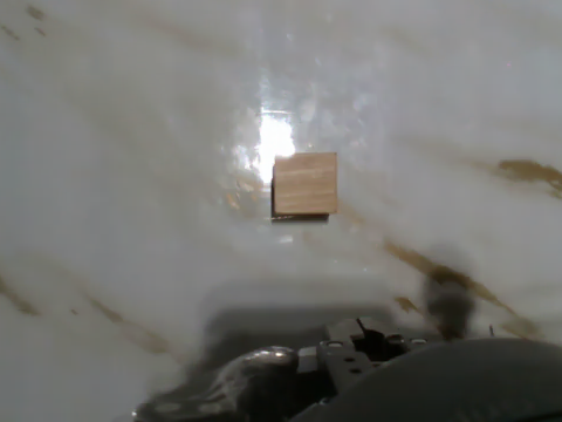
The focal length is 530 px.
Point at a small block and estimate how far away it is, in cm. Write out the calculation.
Pixel: (303, 192)
Edge pixels: (273, 184), (336, 184)
Apparent span = 336 - 273 = 63 px
Actual span ≈ 3.0 cm
Depth = focal length · actual span / apparent span = 530 · 3.0 / 63 = 25.2 cm
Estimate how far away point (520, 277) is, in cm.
28.2
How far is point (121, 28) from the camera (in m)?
0.282
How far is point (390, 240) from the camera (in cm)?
28.1
